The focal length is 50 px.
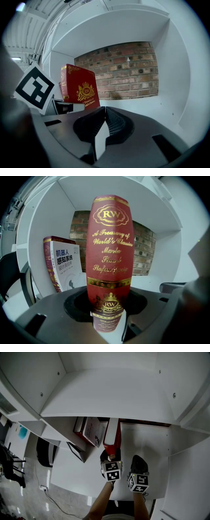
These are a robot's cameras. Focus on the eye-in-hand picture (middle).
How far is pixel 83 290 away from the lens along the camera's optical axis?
6.5cm

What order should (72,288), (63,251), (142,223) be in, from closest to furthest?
(63,251) < (72,288) < (142,223)

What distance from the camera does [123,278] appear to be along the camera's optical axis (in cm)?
5.4

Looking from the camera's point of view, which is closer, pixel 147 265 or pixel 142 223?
pixel 142 223

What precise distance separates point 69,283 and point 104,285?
20.5cm

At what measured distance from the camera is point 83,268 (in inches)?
15.30

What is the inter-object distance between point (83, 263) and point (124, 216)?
397mm

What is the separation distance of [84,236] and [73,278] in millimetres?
303

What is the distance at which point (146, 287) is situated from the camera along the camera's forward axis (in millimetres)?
306

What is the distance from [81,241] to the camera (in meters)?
0.346

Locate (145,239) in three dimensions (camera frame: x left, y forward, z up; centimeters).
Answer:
(-38.8, 38.5, 20.4)

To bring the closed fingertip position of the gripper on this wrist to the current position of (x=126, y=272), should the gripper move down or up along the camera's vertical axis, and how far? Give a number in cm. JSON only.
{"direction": "up", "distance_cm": 3.9}

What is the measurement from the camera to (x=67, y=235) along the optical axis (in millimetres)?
239

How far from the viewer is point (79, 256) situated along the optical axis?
0.909ft

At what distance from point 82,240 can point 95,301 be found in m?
0.393

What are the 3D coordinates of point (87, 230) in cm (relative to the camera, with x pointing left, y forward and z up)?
(13.9, 33.2, 23.0)

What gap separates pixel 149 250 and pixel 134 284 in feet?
1.283

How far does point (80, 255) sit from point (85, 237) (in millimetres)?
144

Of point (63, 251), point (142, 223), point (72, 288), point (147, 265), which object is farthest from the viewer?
point (147, 265)

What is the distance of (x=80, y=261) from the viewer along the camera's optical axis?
1.234ft

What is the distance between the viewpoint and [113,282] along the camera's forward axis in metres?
0.050

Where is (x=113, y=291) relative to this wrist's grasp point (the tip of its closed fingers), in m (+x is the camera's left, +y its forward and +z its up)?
(-0.001, -0.060, 0.018)

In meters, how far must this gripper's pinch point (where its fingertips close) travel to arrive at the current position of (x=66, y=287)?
0.171

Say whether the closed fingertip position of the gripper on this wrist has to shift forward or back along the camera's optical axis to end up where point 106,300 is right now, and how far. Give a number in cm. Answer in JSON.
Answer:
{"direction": "back", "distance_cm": 5.9}

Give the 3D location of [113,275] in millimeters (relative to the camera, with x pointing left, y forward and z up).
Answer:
(-8, 51, -16)

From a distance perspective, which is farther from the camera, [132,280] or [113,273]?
[132,280]

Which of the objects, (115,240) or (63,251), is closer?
(115,240)
